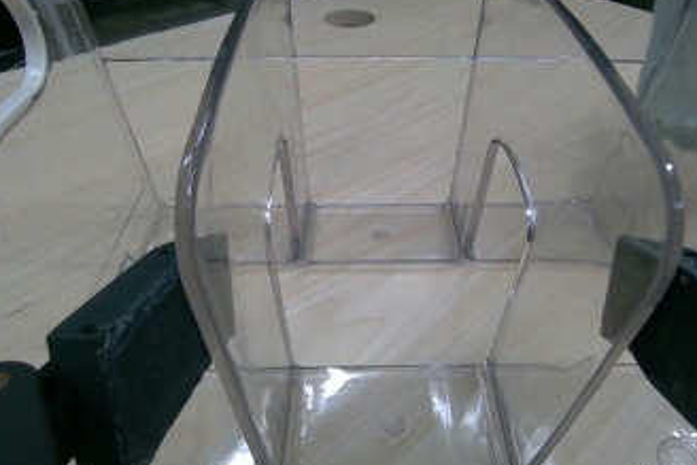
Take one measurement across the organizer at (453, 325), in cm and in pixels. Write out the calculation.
True span ≈ 7.6 cm
Edges: (177, 224), (681, 224)
Span in pixels = 681 - 177 = 504 px
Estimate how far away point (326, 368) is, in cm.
18.6
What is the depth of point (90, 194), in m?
0.262
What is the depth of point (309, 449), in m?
0.164
